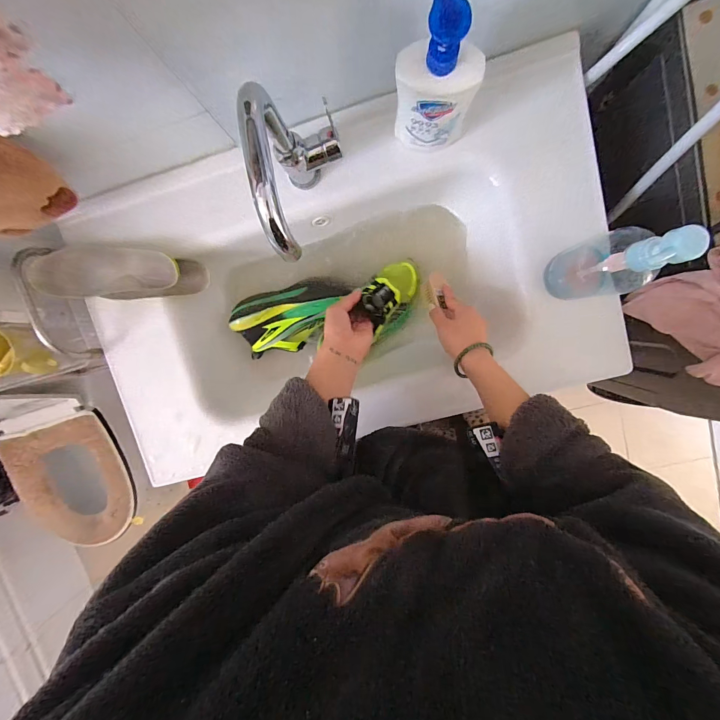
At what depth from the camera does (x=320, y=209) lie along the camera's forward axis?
541mm

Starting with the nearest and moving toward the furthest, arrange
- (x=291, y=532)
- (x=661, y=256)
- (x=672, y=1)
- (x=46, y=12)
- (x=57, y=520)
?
(x=291, y=532), (x=661, y=256), (x=46, y=12), (x=672, y=1), (x=57, y=520)

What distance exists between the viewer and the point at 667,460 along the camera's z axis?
1.223 meters

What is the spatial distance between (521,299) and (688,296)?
0.198 meters

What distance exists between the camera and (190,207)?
554 millimetres

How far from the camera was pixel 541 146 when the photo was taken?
0.474 metres

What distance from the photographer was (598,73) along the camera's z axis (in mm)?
459

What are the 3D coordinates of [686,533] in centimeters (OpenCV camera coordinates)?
(24.3, 13.0, 24.4)

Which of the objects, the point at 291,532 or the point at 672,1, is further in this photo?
the point at 672,1

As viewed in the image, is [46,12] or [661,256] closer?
[661,256]

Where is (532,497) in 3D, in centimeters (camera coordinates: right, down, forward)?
(17.9, 14.3, 34.6)

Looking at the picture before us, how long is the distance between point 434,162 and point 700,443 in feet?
4.695

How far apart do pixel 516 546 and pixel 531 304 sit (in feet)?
1.190

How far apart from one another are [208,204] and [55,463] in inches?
38.45

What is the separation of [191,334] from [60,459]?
0.828 metres

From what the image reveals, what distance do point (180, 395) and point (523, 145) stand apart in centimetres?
63.9

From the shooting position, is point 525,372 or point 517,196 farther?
point 525,372

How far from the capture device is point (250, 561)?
23.9cm

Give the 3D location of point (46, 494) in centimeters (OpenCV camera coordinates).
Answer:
(-94.9, 41.1, 104.8)

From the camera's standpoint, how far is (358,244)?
59.3 cm

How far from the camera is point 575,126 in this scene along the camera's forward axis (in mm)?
468

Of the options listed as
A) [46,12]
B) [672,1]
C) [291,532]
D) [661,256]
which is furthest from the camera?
[672,1]

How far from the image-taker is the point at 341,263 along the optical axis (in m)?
0.609
